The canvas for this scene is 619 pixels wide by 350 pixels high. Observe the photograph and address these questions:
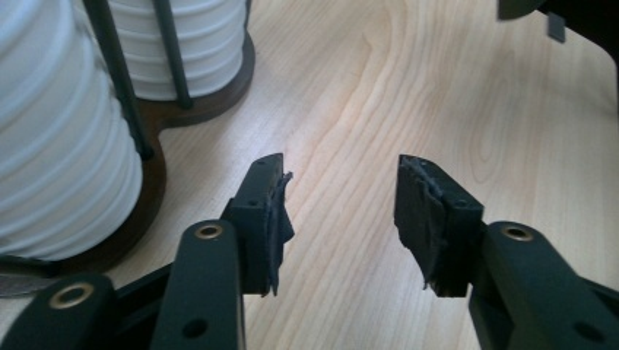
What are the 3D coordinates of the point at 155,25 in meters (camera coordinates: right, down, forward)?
(-0.067, -0.066, 0.139)

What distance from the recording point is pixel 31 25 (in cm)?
7.3

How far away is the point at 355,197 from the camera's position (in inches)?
7.96

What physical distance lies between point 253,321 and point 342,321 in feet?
0.154

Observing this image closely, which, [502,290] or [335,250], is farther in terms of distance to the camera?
[335,250]

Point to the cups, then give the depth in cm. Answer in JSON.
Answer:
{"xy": [59, 137], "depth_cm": 9.3}

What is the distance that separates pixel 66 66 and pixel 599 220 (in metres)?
0.341

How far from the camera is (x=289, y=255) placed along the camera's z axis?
0.176 metres

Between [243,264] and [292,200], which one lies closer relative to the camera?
[243,264]

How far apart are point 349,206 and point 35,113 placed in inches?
6.15

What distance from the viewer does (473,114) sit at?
26.3 cm

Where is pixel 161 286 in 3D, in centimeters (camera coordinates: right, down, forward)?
(-3.3, 2.5, 7.0)

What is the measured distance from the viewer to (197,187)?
0.181 meters

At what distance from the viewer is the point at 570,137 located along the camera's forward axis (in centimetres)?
28.0

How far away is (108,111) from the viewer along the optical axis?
11.9cm

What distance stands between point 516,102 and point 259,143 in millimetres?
237

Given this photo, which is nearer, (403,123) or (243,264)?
(243,264)

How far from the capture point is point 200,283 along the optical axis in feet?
0.189
